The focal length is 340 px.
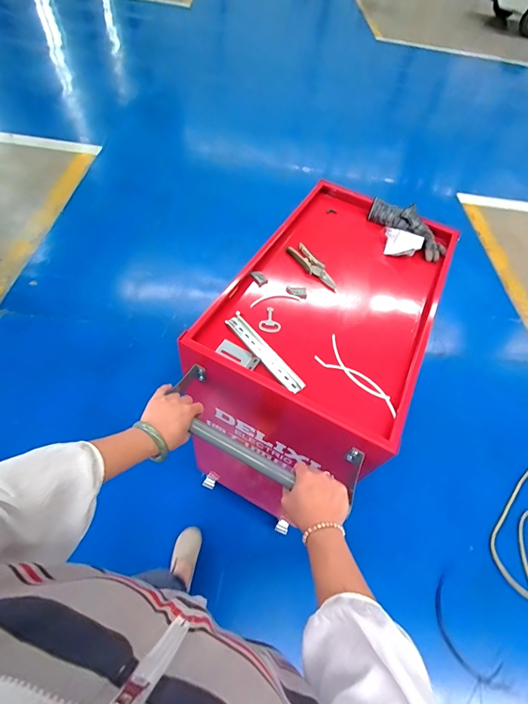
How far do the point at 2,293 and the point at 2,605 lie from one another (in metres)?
1.847

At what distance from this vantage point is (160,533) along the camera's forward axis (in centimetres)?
120.3

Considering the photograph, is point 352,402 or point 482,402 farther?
point 482,402

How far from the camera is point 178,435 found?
0.521 meters

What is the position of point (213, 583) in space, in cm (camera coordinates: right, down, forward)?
(-17.1, 78.5, 114.0)

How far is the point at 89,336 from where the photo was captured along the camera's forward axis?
1.668 meters

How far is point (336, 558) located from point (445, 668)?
4.181 feet

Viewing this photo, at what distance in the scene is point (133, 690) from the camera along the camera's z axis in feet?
0.623

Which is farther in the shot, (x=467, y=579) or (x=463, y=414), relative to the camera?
(x=463, y=414)

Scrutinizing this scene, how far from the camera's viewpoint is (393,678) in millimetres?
280

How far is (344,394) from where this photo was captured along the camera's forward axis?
623 millimetres

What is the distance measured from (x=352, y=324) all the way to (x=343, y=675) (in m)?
0.558

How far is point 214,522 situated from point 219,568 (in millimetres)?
143

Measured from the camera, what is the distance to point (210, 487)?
1.248 m

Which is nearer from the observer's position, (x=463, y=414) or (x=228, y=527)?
(x=228, y=527)

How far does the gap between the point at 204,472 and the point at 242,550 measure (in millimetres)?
296

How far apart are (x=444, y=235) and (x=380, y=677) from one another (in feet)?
3.142

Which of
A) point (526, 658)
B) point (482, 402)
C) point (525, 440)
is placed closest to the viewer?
point (526, 658)

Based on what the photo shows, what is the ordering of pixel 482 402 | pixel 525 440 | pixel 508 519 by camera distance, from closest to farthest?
pixel 508 519 → pixel 525 440 → pixel 482 402

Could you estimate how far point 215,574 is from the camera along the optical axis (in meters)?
1.151

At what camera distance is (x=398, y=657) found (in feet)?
0.964

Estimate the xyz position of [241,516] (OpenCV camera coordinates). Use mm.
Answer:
(-80, 598, 1219)

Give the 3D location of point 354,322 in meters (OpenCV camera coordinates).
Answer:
(0.196, -0.065, 0.726)
